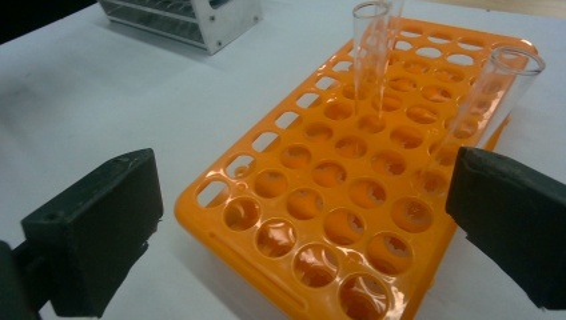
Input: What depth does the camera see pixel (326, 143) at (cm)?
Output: Pixel (326, 143) sits about 16.8 centimeters away.
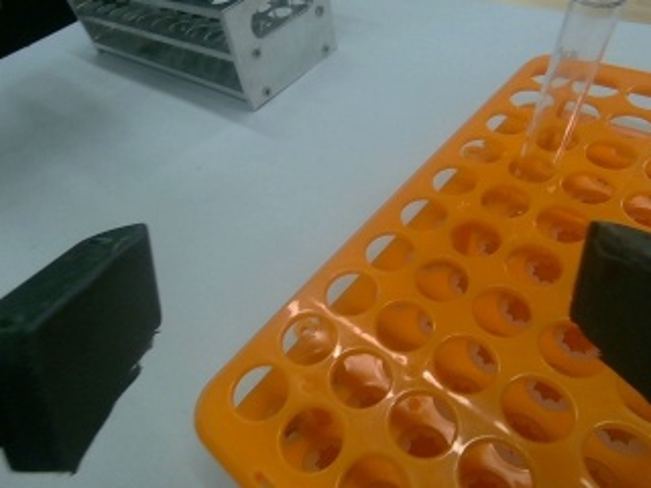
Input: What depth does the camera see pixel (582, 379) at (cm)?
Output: Pixel (582, 379) sits about 12.3 centimeters away.
